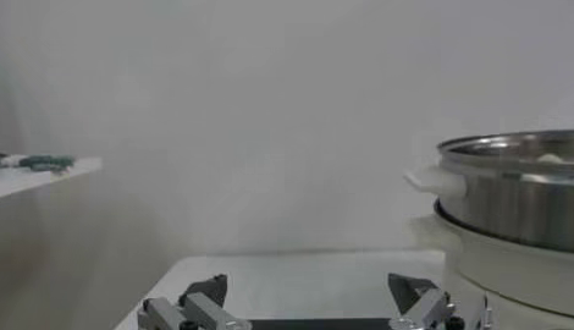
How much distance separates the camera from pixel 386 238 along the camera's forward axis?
0.744 meters

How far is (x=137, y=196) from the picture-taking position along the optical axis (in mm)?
782

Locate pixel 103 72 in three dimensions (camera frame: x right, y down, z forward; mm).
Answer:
(-343, -171, 756)

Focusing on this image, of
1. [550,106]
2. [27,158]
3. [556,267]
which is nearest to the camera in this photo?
[556,267]

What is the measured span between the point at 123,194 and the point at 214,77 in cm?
29.1

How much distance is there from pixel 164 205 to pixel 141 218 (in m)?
0.056

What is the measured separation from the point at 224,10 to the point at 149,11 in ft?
0.448

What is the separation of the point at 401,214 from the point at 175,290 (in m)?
0.417

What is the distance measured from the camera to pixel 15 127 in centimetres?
78.9

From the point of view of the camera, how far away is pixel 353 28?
2.301ft

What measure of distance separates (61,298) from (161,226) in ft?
0.939

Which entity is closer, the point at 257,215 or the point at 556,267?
the point at 556,267

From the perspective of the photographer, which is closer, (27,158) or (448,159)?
(448,159)

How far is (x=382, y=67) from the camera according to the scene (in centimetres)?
70.5

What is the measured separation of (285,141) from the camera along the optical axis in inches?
29.09

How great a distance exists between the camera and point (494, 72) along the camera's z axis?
68.8 centimetres

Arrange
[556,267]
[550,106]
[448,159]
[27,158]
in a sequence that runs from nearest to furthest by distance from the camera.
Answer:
[556,267] < [448,159] < [27,158] < [550,106]

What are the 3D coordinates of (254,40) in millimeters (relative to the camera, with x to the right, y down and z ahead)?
(-57, -218, 721)

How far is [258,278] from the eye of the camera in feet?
2.148

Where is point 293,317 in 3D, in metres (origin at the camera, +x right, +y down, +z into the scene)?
(0.009, 0.203, 0.524)

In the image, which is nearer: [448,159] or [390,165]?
[448,159]

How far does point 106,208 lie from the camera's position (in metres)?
0.792

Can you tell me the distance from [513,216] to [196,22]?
23.76 inches
